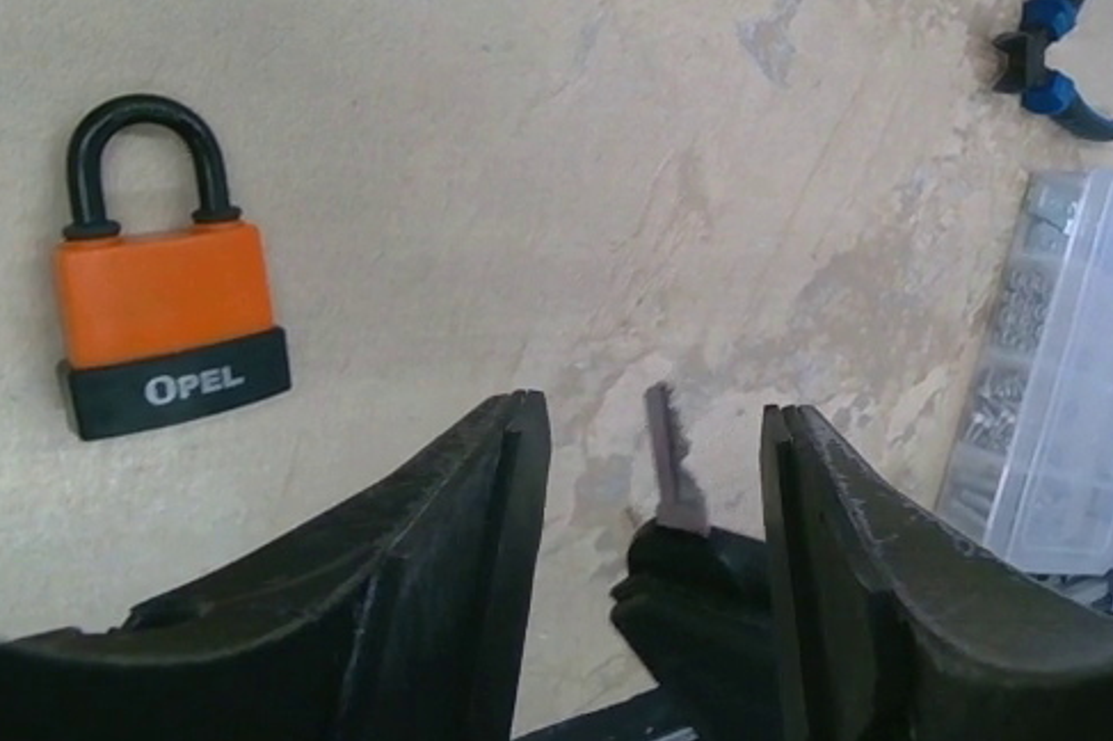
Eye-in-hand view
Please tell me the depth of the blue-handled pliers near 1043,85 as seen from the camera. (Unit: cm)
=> 47.0 centimetres
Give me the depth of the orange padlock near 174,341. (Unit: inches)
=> 8.5 inches
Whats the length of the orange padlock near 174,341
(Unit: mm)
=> 71 millimetres
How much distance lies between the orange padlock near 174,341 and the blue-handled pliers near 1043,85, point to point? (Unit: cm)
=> 39.1 centimetres
